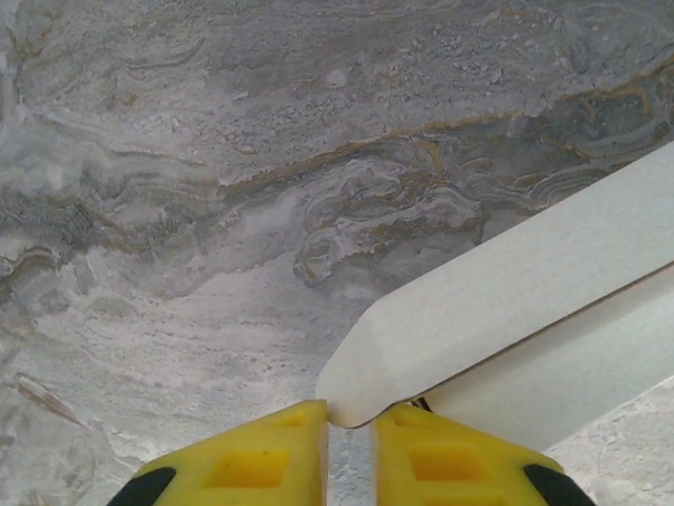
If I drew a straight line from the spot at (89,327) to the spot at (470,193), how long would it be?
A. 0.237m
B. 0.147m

A

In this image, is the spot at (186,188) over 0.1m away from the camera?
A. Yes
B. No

A

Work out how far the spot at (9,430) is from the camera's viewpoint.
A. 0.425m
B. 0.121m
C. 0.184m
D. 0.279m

D

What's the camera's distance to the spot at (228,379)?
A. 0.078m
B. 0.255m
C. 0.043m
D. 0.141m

B

